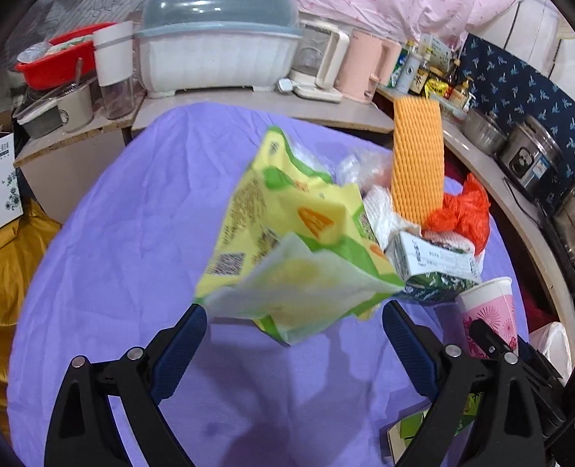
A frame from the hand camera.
**Question:** How far away from the viewer does point x=356, y=239 sit, in cm?
**Answer:** 8.6

**Question:** What's the distance from my viewpoint to point x=122, y=319, in cm?
**Answer:** 13.3

**Question:** What depth does the camera see point x=285, y=419 at, in cm?
**Answer:** 12.0

**Question:** Distance from camera to point x=294, y=375 minus distance to point x=345, y=277: what is it, in cm?
**Answer:** 5.3

**Question:** Point x=402, y=396 is how far from point x=356, y=239, in cm?
**Answer:** 15.8

**Question:** How far away from the viewer does point x=160, y=204 sit, in cm?
**Answer:** 20.3

